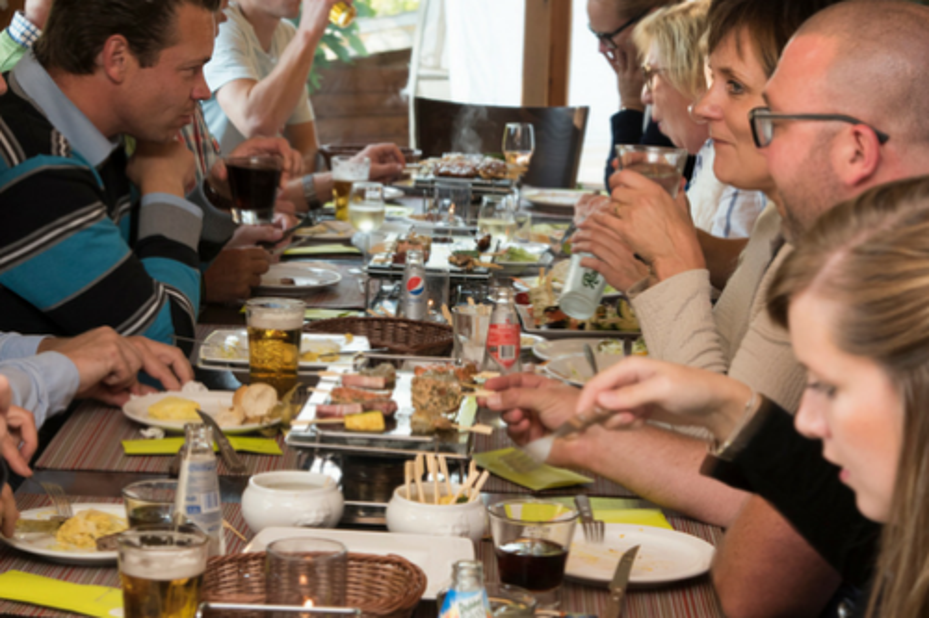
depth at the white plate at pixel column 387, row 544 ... 153.5 centimeters
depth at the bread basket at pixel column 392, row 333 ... 223.1 centimeters
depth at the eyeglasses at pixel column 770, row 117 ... 171.1 centimeters
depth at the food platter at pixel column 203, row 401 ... 189.8 centimeters
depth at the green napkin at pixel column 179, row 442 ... 179.5 centimeters
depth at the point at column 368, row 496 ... 166.0 centimeters
